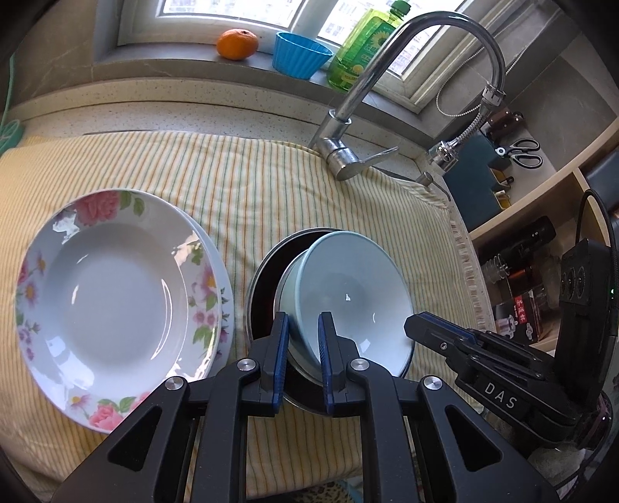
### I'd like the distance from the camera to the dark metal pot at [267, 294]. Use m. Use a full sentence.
Measured from the camera, the dark metal pot at [267, 294] is 0.149 meters away.

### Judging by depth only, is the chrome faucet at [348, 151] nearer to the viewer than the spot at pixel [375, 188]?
Yes

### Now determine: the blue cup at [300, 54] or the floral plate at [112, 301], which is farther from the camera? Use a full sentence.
Ranking the blue cup at [300, 54] and the floral plate at [112, 301] by depth, the farther comes out as the blue cup.

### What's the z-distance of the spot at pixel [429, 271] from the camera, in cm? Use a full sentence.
The distance from the camera to the spot at pixel [429, 271] is 33.7 centimeters.

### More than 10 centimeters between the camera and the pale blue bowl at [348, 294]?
Yes

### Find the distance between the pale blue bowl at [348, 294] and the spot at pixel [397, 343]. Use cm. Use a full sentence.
Going straight from the pale blue bowl at [348, 294] to the spot at pixel [397, 343] covers 5.6 centimeters.

